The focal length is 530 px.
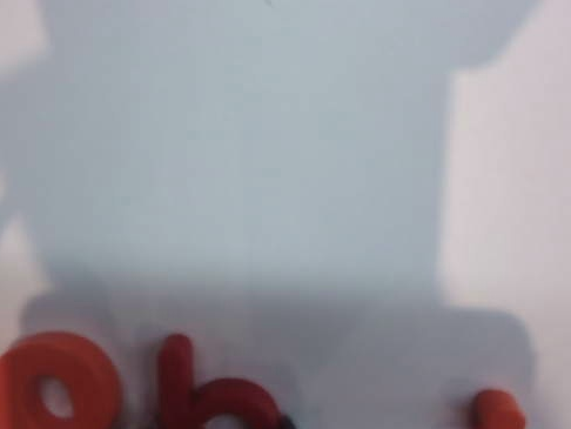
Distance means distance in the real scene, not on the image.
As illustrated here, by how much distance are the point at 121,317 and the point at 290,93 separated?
0.051 m

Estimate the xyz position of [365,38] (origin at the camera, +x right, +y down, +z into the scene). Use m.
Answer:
(0.013, -0.028, 0.087)

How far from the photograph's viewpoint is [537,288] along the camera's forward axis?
0.093 meters

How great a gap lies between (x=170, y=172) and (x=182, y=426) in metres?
0.045

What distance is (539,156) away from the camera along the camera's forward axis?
0.089 meters

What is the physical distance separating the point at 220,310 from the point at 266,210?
2.0 cm

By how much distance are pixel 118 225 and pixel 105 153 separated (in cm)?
1.3

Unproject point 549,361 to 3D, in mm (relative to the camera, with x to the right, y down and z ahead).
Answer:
(46, 26, 96)

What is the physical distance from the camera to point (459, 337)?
0.314 feet

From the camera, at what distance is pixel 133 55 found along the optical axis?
3.48 inches

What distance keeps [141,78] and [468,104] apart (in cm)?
5.4

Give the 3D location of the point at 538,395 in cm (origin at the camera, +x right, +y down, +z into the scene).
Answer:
(4.5, 3.2, 9.7)

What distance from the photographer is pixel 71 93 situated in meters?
0.090

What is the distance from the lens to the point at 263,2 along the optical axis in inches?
3.39

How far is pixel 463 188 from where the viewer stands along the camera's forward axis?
91mm

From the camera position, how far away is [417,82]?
0.288 feet

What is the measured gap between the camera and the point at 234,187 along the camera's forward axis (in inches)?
3.62

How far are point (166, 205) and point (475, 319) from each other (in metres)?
0.058
